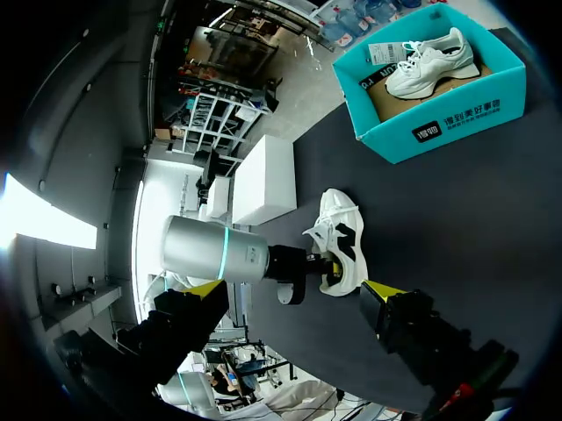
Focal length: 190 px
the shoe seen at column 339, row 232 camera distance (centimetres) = 43.1
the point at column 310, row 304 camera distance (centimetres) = 58.5
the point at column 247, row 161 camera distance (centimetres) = 83.4
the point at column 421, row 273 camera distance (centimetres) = 31.4
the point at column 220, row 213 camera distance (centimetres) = 169.9
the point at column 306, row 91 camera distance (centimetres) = 214.3
